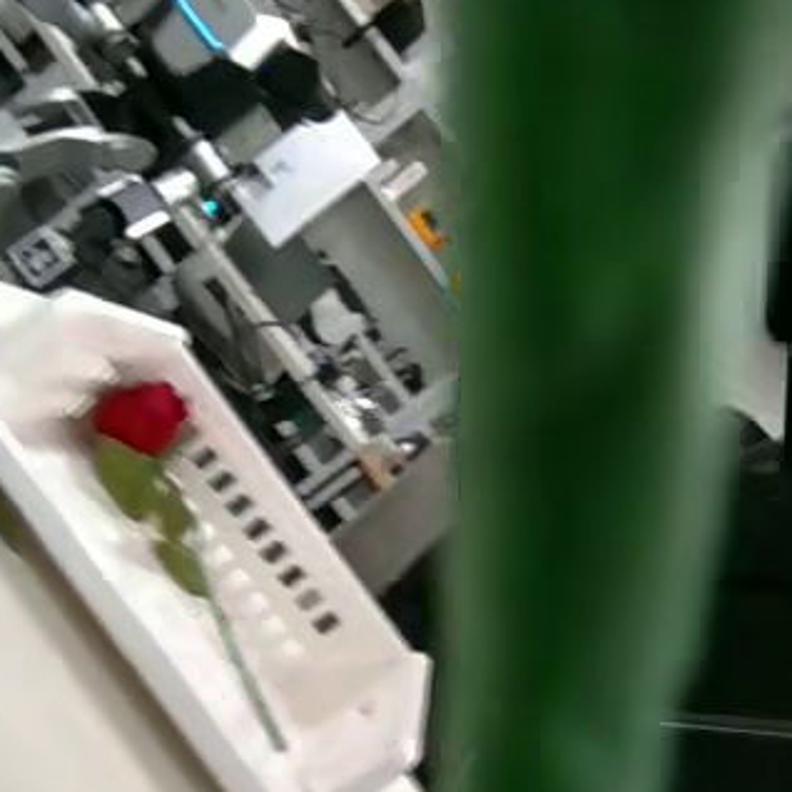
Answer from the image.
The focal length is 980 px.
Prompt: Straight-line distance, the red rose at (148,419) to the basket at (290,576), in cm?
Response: 18.4 cm.

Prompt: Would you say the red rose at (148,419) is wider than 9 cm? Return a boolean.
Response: False

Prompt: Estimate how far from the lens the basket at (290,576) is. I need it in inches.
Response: 32.9 in.

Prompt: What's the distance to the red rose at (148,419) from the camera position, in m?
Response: 0.753 m.

